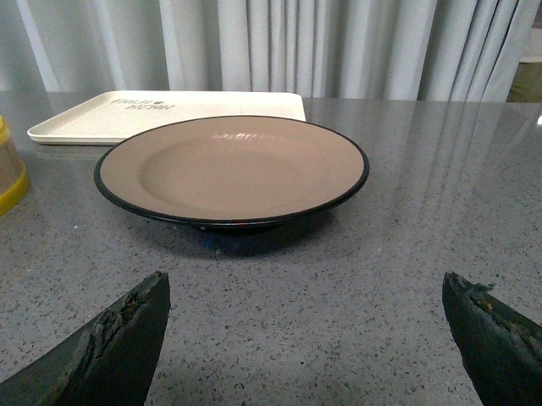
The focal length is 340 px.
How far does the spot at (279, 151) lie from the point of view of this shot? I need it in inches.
13.6 in.
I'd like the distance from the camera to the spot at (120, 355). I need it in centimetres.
7.4 cm.
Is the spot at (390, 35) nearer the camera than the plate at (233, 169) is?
No.
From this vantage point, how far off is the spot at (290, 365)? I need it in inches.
6.6 in.
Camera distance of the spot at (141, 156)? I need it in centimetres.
30.3 cm.
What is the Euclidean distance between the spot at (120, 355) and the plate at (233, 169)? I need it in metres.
0.260 m.
